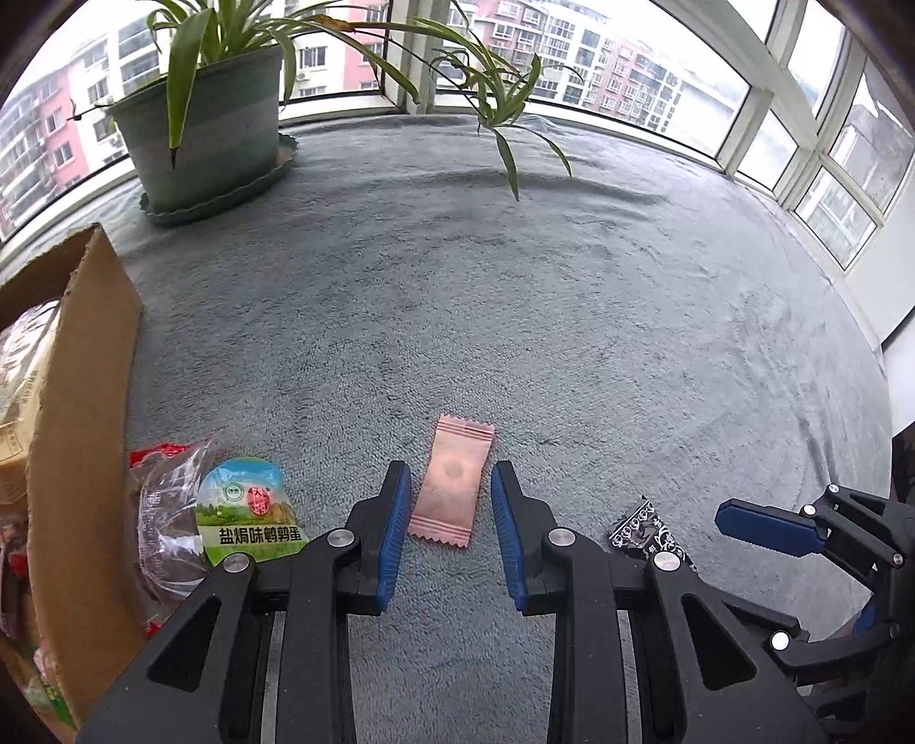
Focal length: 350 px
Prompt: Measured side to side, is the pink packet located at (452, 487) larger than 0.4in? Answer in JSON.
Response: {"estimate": true}

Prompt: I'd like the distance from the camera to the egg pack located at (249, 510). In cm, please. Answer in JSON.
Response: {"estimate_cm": 9.2}

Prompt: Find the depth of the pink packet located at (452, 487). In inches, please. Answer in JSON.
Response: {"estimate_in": 4.9}

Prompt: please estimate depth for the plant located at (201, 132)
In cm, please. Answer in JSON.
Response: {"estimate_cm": 13.8}

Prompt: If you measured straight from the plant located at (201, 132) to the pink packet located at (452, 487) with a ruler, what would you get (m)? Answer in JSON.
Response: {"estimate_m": 0.254}

